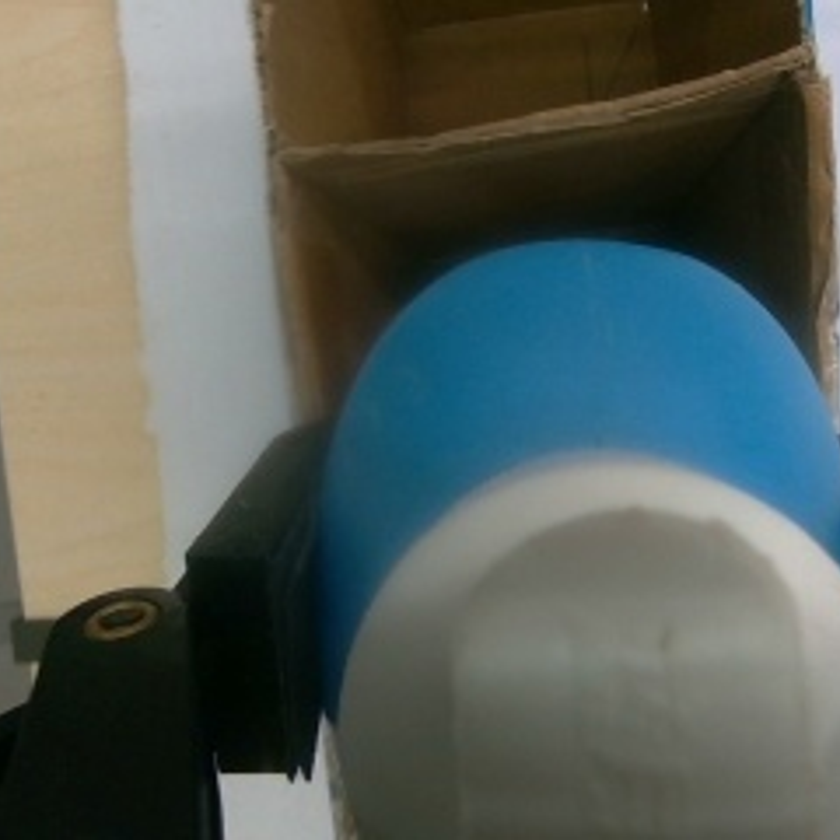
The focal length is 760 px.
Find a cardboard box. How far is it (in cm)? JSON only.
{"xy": [418, 169], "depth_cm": 15.0}
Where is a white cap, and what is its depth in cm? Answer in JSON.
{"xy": [621, 680], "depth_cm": 5.5}
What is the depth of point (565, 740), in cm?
5.4
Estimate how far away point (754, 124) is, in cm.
15.1
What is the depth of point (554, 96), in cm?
29.4
